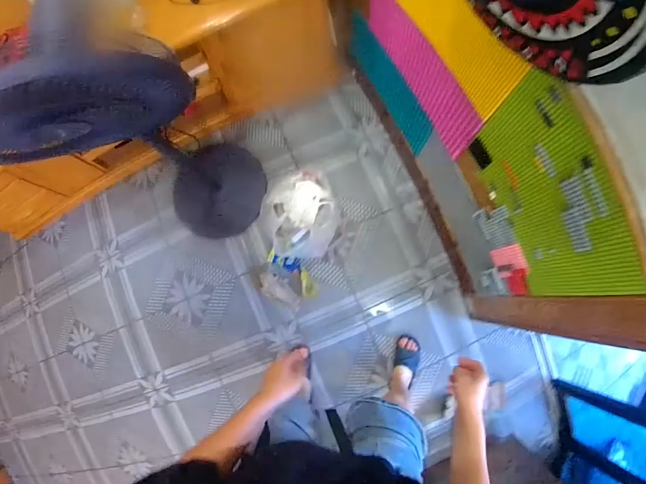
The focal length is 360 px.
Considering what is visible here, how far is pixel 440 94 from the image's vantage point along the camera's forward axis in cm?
79.0

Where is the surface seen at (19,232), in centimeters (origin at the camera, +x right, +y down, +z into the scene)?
(-146.0, -5.4, 127.0)

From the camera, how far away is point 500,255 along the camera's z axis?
0.878 meters

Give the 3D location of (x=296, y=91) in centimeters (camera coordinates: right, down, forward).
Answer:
(-9.8, -57.5, 128.2)

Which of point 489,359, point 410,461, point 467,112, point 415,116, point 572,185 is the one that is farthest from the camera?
point 489,359

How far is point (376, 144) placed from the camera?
135.8 cm

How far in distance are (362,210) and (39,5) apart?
46.72 inches

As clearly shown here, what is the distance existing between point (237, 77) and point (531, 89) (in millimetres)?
981

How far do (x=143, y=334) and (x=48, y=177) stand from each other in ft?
2.684

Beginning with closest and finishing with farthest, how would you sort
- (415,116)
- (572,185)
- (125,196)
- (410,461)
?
(572,185) < (410,461) < (415,116) < (125,196)

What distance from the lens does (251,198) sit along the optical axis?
1301mm

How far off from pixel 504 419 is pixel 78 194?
2.048 m

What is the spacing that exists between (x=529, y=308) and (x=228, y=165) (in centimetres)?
112.8

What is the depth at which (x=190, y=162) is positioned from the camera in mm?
1352

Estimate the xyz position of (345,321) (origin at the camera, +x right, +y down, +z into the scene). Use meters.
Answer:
(0.083, 0.292, 1.298)

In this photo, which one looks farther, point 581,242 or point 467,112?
point 467,112

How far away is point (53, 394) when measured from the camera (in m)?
1.230

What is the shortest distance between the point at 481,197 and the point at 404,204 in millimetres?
511

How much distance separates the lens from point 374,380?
49.12 inches

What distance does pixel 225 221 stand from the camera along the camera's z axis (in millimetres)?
1313

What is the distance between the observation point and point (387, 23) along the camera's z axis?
2.754 feet

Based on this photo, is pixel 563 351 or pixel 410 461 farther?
pixel 563 351
